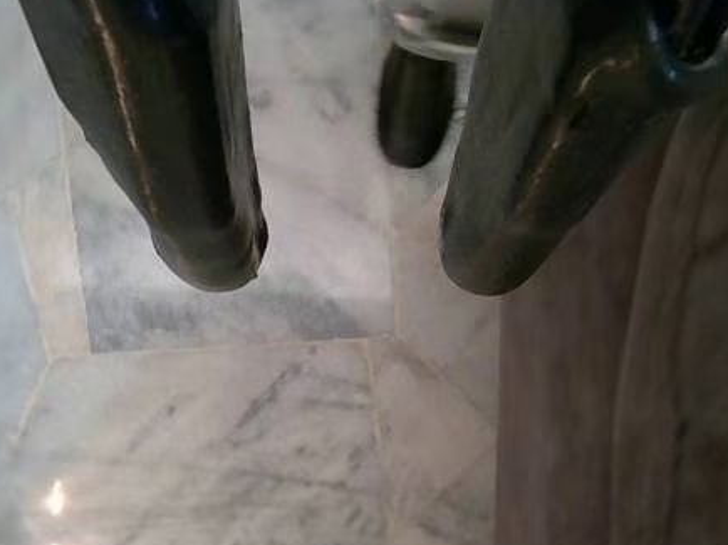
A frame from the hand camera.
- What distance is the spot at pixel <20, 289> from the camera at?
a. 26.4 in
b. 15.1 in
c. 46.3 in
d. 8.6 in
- a. 26.4 in
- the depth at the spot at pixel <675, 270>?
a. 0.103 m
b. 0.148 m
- b. 0.148 m
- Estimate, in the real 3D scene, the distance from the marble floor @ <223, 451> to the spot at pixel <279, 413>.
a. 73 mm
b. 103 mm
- a. 73 mm
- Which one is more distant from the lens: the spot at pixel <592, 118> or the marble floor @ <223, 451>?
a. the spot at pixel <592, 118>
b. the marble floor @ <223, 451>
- b. the marble floor @ <223, 451>
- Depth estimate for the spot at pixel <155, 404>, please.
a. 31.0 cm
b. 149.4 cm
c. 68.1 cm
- c. 68.1 cm
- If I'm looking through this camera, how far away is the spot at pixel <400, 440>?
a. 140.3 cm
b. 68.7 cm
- b. 68.7 cm
